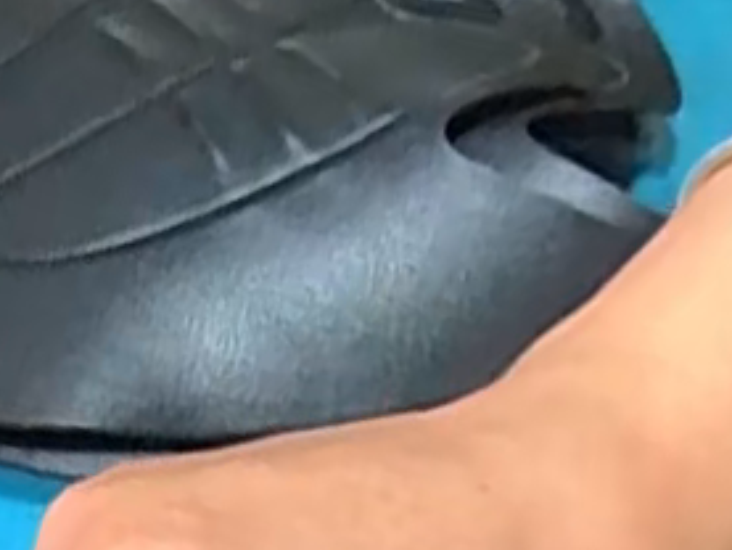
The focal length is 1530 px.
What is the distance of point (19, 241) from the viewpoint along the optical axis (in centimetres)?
30.6

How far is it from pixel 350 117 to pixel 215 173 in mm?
31

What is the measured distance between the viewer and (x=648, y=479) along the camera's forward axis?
0.665 ft

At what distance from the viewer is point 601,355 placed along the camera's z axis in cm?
22.3

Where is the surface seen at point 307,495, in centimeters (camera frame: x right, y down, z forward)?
(-0.7, 2.7, 18.9)

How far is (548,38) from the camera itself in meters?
0.35

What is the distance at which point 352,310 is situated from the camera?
0.30 meters

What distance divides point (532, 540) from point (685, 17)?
234mm

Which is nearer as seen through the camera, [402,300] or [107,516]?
[107,516]

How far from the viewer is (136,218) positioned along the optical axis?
308 millimetres

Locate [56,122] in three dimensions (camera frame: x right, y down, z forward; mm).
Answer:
(-66, -32, 323)

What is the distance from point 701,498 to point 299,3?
180 millimetres

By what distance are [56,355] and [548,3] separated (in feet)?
0.48

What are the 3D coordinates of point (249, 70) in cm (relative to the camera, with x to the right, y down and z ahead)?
(-2.5, -4.4, 33.0)

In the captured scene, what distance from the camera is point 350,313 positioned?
30.2 centimetres

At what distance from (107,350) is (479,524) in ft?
0.41

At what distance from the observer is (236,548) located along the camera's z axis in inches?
7.05

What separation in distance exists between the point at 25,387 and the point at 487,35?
133 millimetres

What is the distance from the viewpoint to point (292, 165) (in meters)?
0.31
